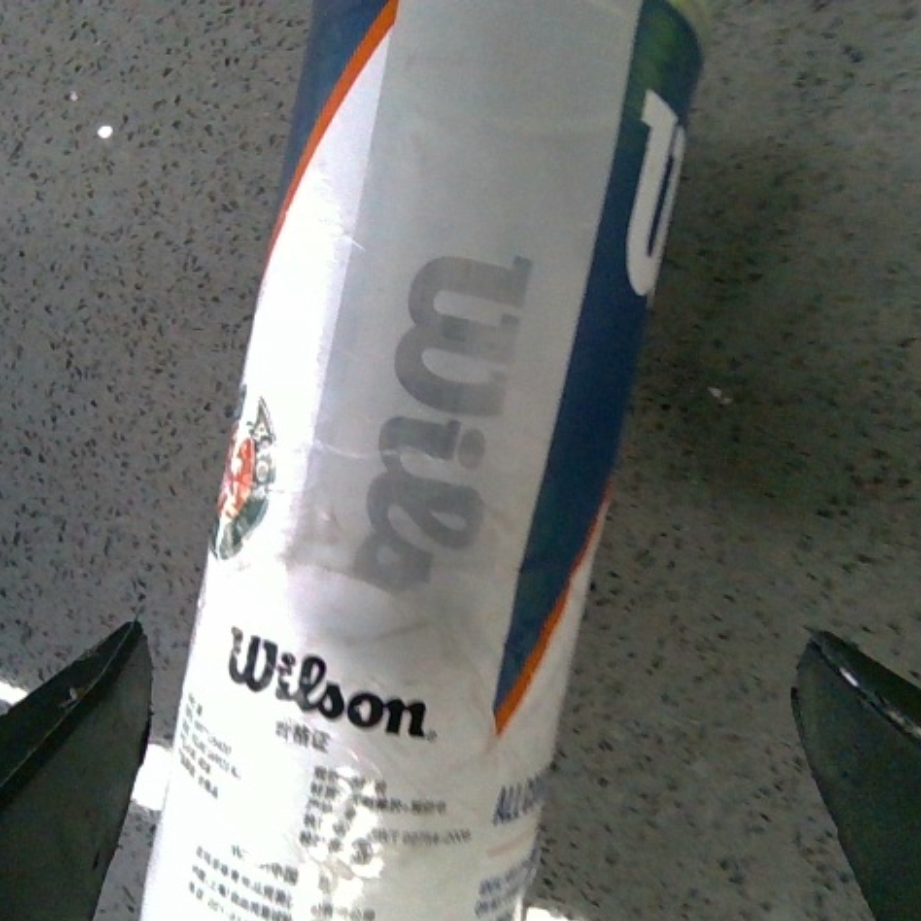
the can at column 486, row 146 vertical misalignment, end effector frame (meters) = up 0.057
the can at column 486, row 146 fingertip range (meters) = 0.063
